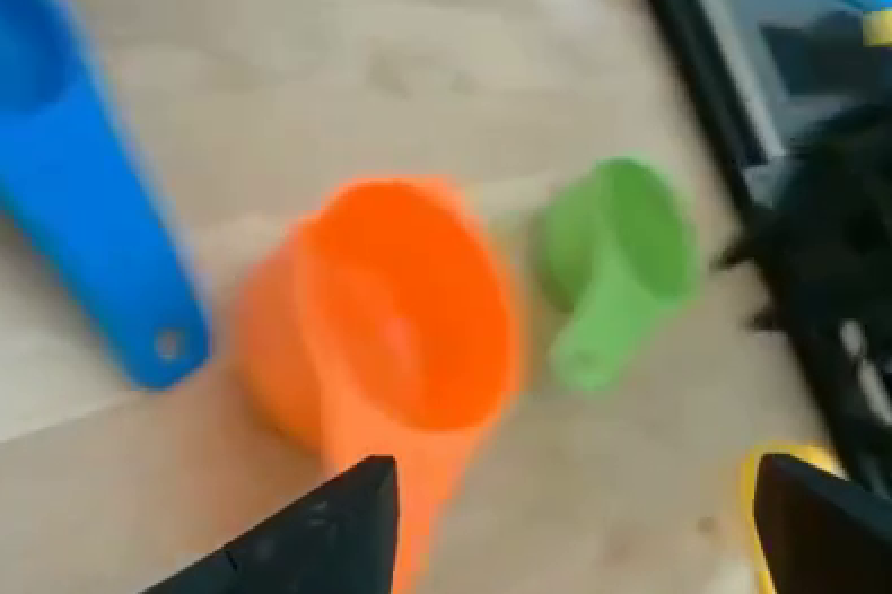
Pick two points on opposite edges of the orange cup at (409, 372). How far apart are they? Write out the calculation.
Real span ~ 8.5 cm
Opposite edges: (300, 444), (515, 303)
Span in pixels = sqrt((515 - 300)**2 + (444 - 303)**2) = 257 px
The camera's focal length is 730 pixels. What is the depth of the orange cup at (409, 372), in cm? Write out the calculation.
Distance = focal length * real span / span in pixels = 730 * 8.5 / 257 = 24.1 cm
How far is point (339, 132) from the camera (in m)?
0.291
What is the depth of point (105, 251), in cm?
19.4
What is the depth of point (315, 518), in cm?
8.2
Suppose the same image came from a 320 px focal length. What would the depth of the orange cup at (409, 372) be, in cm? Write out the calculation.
Distance = focal length * real span / span in pixels = 320 * 8.5 / 257 = 10.6 cm
